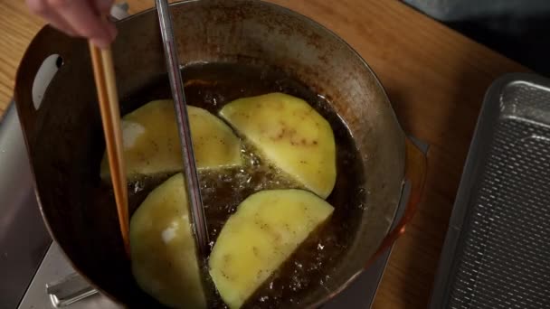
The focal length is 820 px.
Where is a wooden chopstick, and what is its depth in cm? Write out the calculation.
Pixel: (112, 133)
Edge pixels: (98, 48), (128, 256)
Span in pixels = sqrt((128 - 98)^2 + (256 - 48)^2) = 210 px
True span ≈ 15.0 cm
Depth = focal length * true span / span in pixels = 820 * 15.0 / 210 = 58.6 cm
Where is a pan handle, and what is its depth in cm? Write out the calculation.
Pixel: (413, 197)
Edge pixels: (367, 266), (421, 151)
Span in pixels = sqrt((421 - 367)^2 + (266 - 151)^2) = 127 px
True span ≈ 10.2 cm
Depth = focal length * true span / span in pixels = 820 * 10.2 / 127 = 65.9 cm
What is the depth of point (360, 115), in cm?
76.7
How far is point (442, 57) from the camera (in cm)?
85.0
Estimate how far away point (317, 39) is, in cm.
75.7
